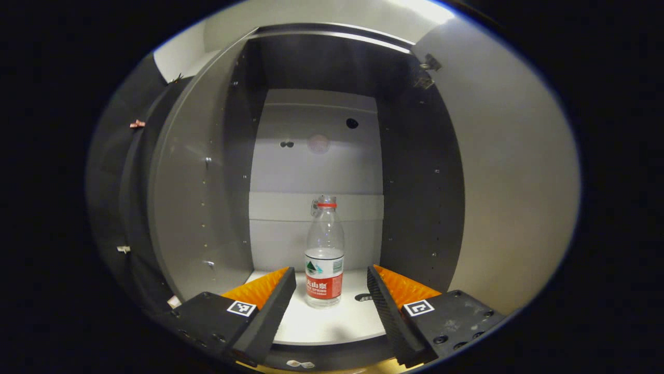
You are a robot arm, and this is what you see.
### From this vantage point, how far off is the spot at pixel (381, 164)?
0.455 m

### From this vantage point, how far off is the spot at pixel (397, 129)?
0.363 m

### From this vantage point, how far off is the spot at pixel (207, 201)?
0.189 m

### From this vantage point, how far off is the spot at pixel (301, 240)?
0.392 m

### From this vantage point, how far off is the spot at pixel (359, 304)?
0.235 m

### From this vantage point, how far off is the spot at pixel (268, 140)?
0.409 m

